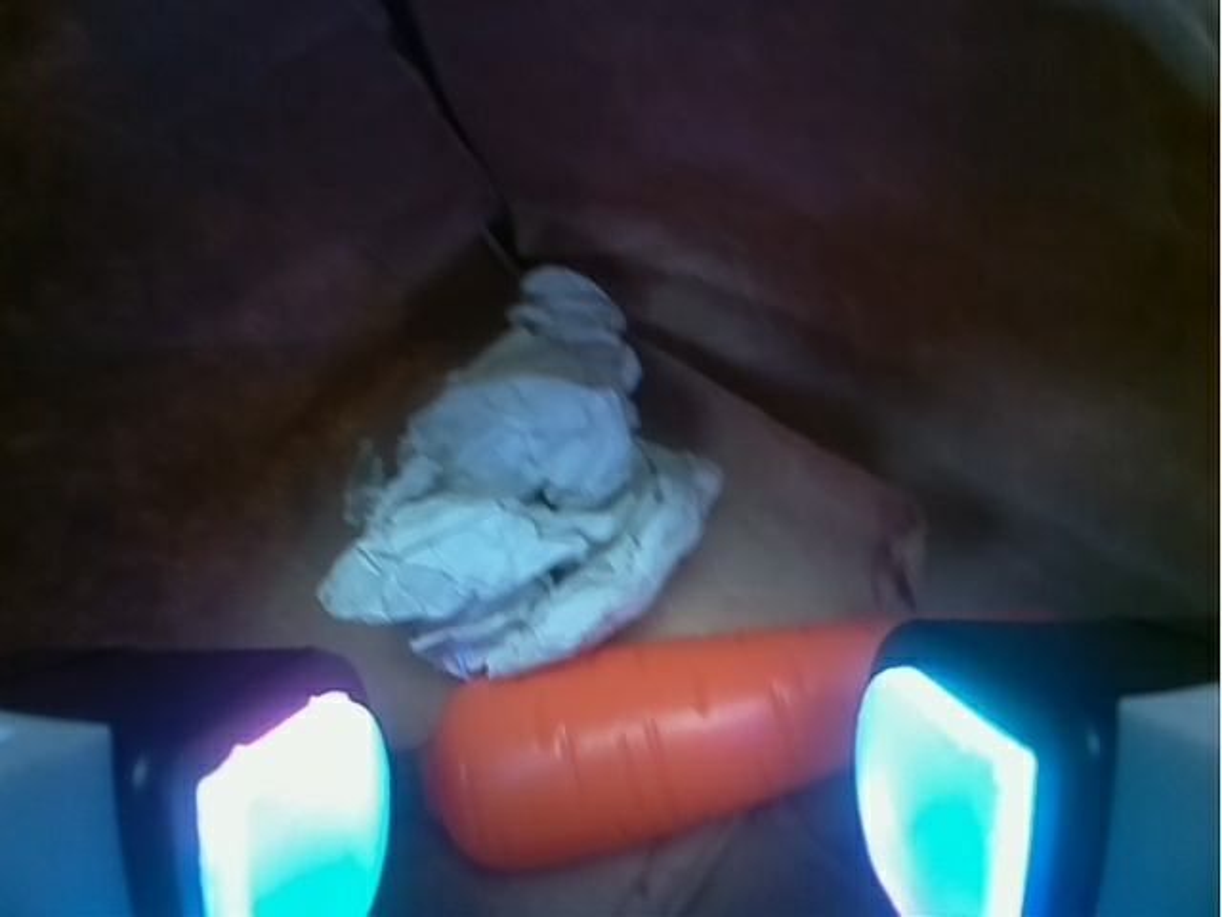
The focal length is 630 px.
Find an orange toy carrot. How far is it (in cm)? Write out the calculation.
Location: (608, 749)
Opposite edges: (645, 645), (690, 826)
Size in the image = sqrt((690 - 645)**2 + (826 - 645)**2) = 187 px
Real size ~ 2.6 cm
Distance = focal length * real size / size in the image = 630 * 2.6 / 187 = 8.8 cm
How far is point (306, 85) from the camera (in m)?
0.090
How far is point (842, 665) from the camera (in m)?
0.091
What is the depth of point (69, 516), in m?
0.100
